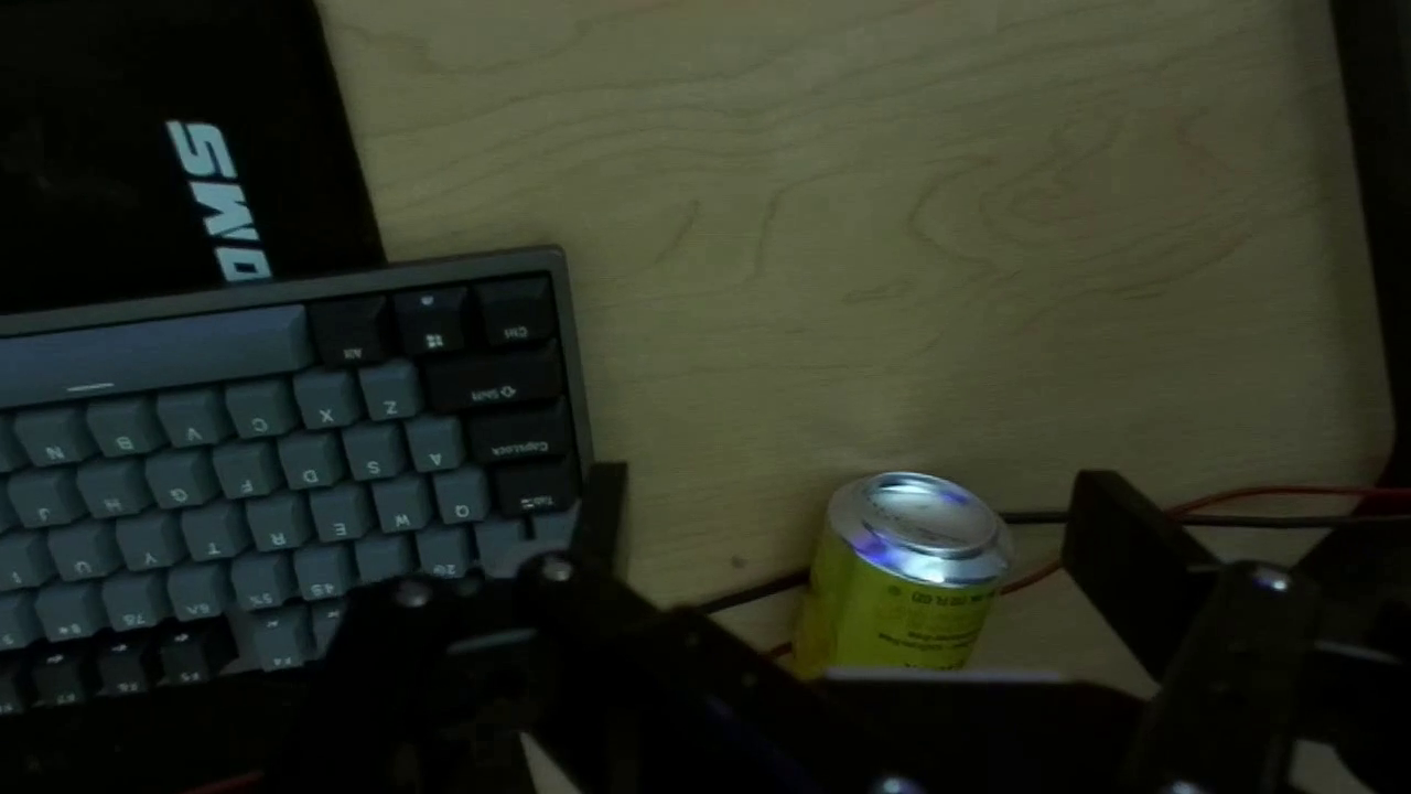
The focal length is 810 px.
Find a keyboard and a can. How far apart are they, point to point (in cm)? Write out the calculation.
Keyboard: at (287, 463), depth ~ 25.5 cm
Can: at (905, 596), depth ~ 27.0 cm
Offset across the image ~ 20.4 cm
Depth offset = 27.0 - 25.5 = 1.5 cm
Straight-line distance = sqrt(offset across the image**2 + depth offset**2) = sqrt(20.4**2 + 1.5**2) = 20.5 cm
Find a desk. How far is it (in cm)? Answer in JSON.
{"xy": [839, 255], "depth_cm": 28.5}
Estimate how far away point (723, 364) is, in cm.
29.5
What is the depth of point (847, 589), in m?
0.28
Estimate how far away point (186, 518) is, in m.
0.26
